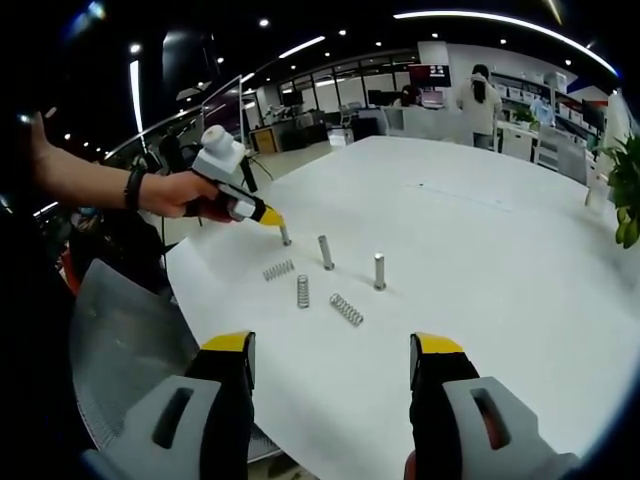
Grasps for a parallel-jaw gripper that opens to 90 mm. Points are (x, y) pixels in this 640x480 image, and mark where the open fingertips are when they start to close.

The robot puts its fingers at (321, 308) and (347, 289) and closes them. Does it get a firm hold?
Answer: Yes

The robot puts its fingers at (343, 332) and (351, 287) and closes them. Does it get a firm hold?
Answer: No

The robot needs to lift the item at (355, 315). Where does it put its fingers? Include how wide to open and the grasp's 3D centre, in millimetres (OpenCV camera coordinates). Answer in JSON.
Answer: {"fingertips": [[323, 292], [373, 328]], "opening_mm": 89, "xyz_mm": [23, 84, 261]}

